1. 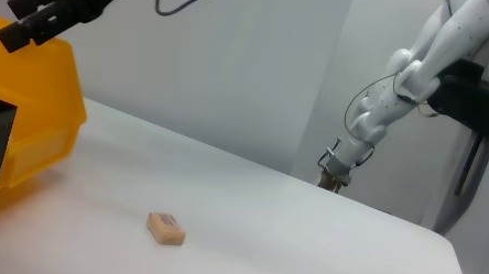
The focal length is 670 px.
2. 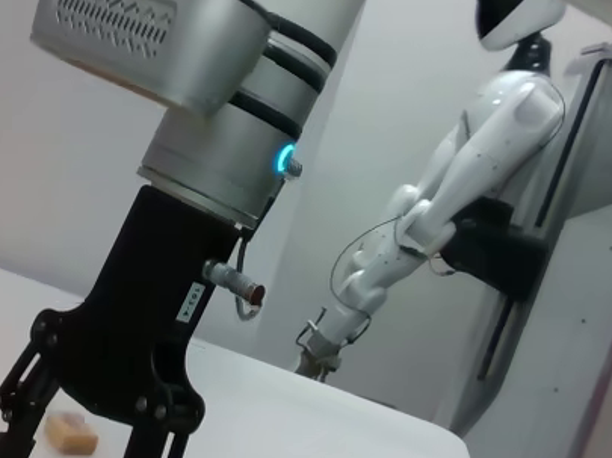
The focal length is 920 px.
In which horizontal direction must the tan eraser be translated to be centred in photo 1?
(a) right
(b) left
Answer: a
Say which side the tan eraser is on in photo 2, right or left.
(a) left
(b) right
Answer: a
